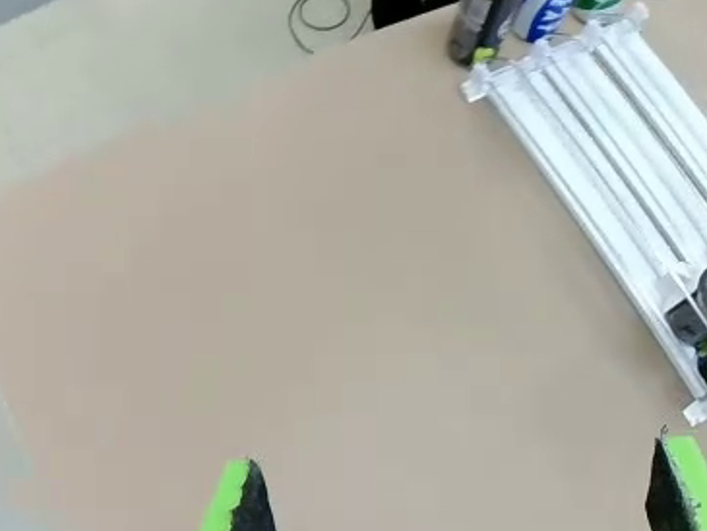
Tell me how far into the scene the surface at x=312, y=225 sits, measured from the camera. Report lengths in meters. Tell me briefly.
The surface at x=312, y=225 appears at a camera distance of 0.581 meters.

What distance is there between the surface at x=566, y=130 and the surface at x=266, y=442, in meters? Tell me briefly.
The surface at x=566, y=130 and the surface at x=266, y=442 sit about 0.396 meters from each other.

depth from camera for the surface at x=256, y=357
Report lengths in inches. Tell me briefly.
The camera sees the surface at x=256, y=357 at a depth of 21.1 inches.

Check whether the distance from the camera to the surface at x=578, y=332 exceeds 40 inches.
no

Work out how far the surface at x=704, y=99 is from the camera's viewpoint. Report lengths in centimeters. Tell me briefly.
The range from the camera to the surface at x=704, y=99 is 69.3 centimeters.

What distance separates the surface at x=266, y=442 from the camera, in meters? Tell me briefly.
Relative to the camera, the surface at x=266, y=442 sits at a depth of 0.515 meters.

